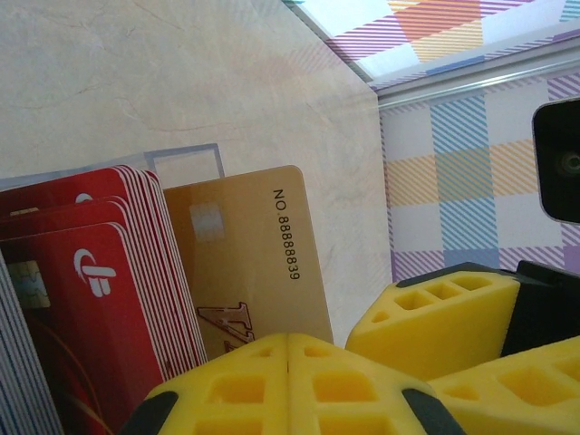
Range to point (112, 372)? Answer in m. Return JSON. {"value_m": 0.078}
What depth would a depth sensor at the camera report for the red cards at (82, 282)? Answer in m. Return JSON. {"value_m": 0.076}
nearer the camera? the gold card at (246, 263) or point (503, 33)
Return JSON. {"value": "gold card at (246, 263)"}
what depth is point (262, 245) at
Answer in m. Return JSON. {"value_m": 0.097}
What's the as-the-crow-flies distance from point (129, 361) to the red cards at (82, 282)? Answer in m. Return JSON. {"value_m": 0.020}
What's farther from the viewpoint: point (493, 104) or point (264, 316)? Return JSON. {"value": "point (493, 104)"}
